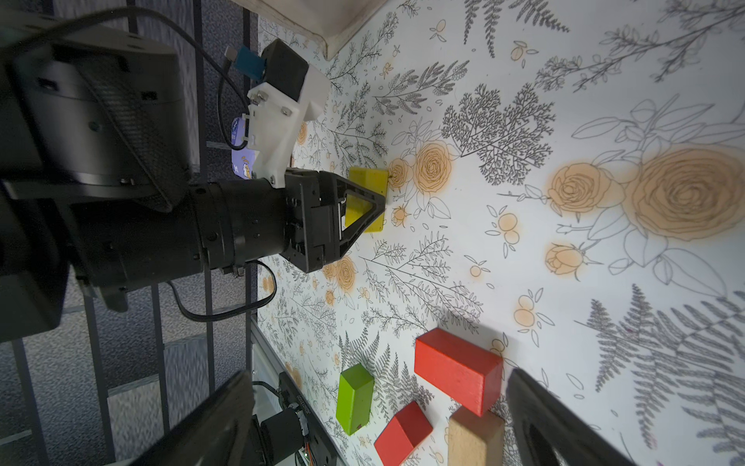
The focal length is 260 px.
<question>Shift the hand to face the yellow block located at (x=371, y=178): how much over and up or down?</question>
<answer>0.3 in left and 0.8 in up in the tool frame.</answer>
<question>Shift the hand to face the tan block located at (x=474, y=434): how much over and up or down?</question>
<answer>2.6 in right and 4.3 in down in the tool frame.</answer>
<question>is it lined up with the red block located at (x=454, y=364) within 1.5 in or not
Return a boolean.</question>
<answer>False</answer>
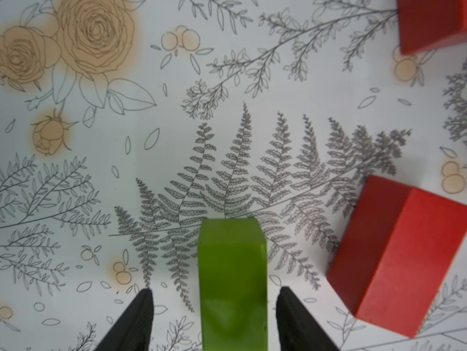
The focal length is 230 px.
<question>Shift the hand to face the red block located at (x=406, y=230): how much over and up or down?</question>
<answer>3.2 in right and 0.9 in up in the tool frame.</answer>
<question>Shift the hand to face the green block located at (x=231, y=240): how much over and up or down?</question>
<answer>0.3 in right and 0.8 in up in the tool frame.</answer>
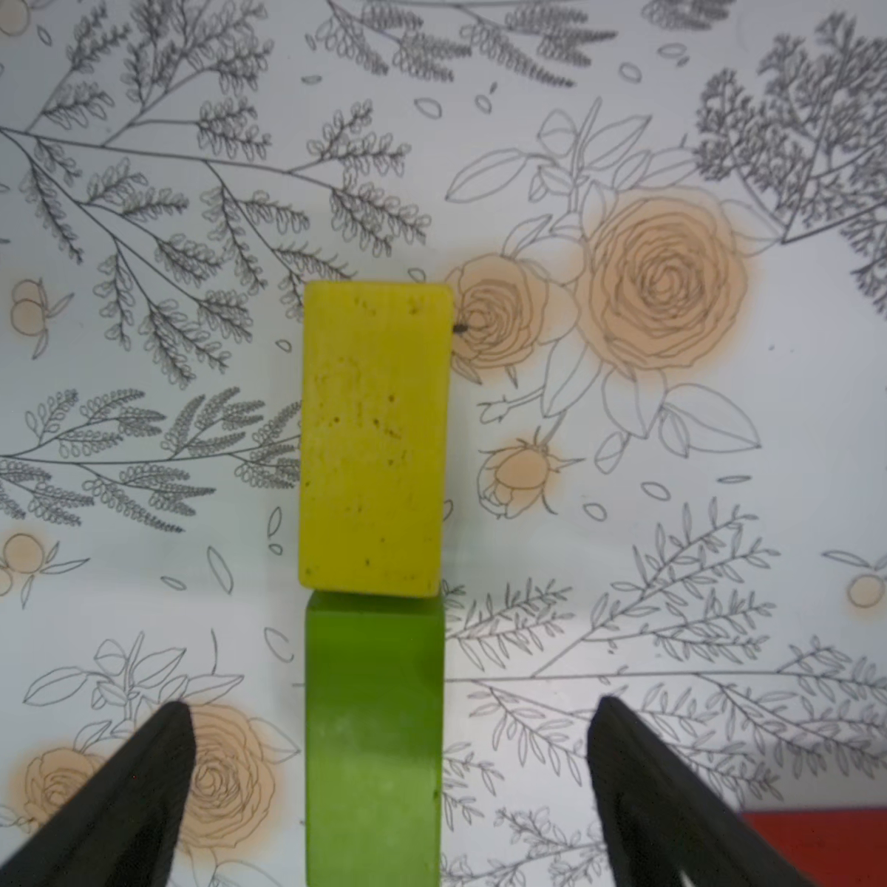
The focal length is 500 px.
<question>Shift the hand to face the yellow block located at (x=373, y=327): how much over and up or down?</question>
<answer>0.1 in left and 2.5 in up in the tool frame.</answer>
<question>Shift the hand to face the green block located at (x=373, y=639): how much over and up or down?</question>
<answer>0.1 in left and 0.3 in up in the tool frame.</answer>
